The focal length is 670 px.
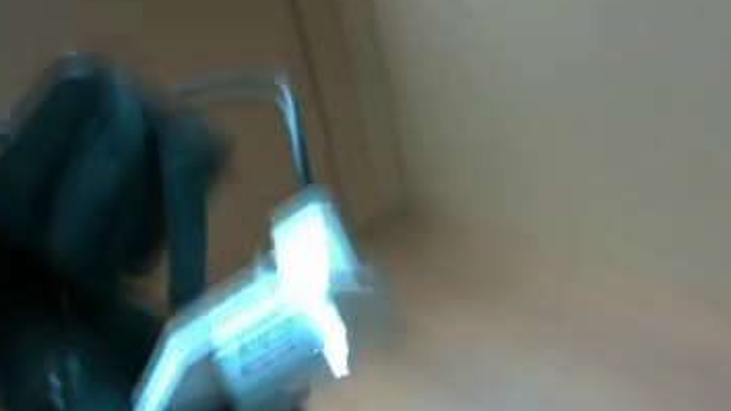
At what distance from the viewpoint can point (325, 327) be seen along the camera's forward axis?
0.597ft

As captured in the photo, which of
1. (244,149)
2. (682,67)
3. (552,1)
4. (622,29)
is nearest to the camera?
(682,67)

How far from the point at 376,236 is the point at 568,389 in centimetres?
47.2

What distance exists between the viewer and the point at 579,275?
0.772 m

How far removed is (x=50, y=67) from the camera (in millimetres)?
805

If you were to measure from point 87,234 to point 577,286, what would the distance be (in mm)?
641

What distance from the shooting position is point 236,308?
0.646 ft

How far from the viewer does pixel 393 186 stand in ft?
3.445

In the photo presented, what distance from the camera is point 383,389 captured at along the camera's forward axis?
67.8cm

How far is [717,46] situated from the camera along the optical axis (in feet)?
1.694

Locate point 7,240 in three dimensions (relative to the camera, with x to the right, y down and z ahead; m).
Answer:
(-0.127, 0.013, 0.243)

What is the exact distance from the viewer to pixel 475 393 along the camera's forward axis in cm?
63.9

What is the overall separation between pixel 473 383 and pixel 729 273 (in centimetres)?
26.0

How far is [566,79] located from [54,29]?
58.3cm

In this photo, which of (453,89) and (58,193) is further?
(453,89)

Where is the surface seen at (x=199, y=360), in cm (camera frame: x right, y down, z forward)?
(-4.9, 4.6, 19.9)

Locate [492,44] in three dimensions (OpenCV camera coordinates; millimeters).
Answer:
(144, -181, 751)

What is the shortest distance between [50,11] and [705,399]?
80.0cm

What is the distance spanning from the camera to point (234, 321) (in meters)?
0.195

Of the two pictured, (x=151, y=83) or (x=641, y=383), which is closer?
(x=641, y=383)

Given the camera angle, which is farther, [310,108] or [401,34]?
[310,108]

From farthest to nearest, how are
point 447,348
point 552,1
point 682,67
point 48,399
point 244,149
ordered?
point 244,149 → point 447,348 → point 552,1 → point 682,67 → point 48,399

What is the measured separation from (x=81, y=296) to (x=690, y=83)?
505mm
